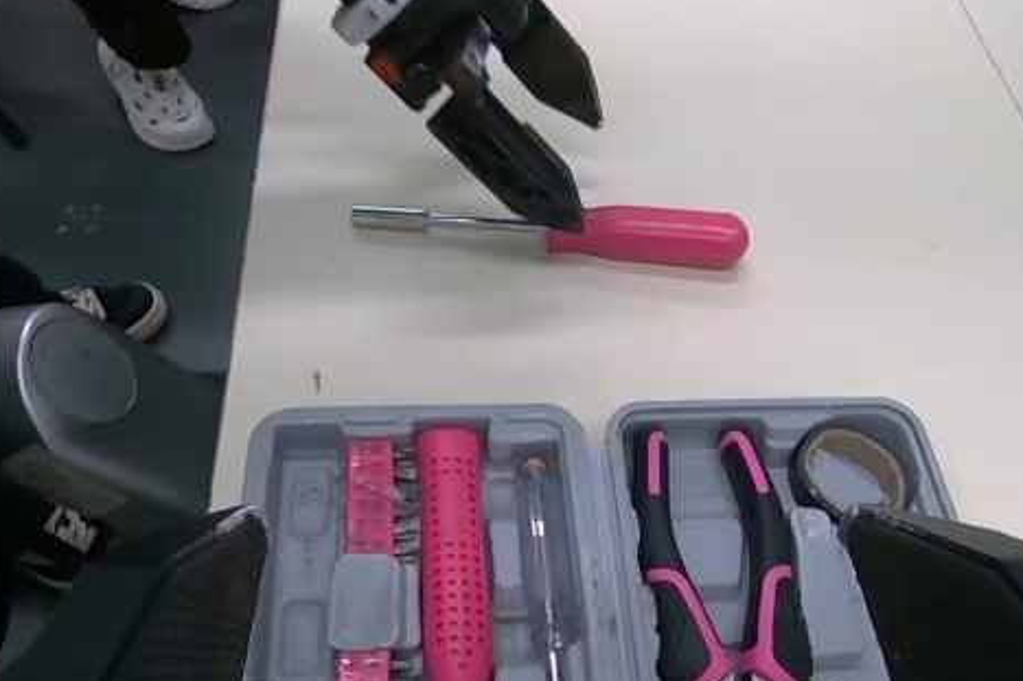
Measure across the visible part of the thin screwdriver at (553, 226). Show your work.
True size ~ 17.5 cm
Opposite edges: (354, 208), (749, 244)
Size in the image = sqrt((749 - 354)**2 + (244 - 208)**2) = 397 px
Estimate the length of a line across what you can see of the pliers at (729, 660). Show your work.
True size ~ 5.0 cm
Opposite edges: (658, 672), (809, 647)
Size in the image = sqrt((809 - 658)**2 + (672 - 647)**2) = 153 px
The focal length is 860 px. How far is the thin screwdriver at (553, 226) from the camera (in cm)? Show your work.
Depth = focal length * true size / size in the image = 860 * 17.5 / 397 = 37.9 cm
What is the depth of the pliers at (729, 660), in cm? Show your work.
Depth = focal length * true size / size in the image = 860 * 5.0 / 153 = 28.1 cm
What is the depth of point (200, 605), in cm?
8.1
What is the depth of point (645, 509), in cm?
29.8
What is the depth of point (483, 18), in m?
0.300
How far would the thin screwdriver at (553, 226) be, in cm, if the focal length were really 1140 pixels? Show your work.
Depth = focal length * true size / size in the image = 1140 * 17.5 / 397 = 50.3 cm
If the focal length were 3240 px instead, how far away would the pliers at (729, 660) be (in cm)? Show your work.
Depth = focal length * true size / size in the image = 3240 * 5.0 / 153 = 105.9 cm
